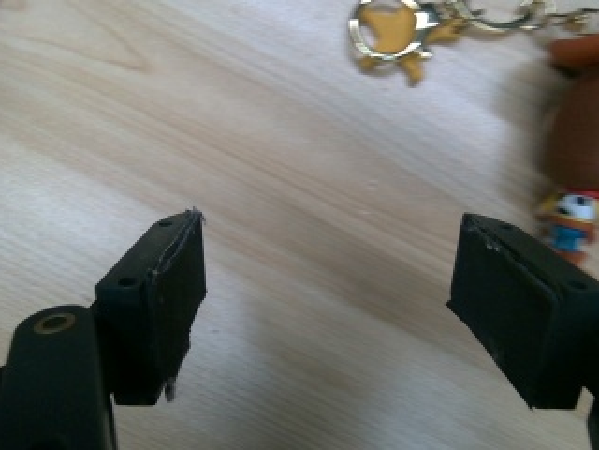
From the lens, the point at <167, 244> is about 8.1 cm away.
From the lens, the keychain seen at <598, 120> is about 10.7 cm away.
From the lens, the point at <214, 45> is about 13.5 cm away.
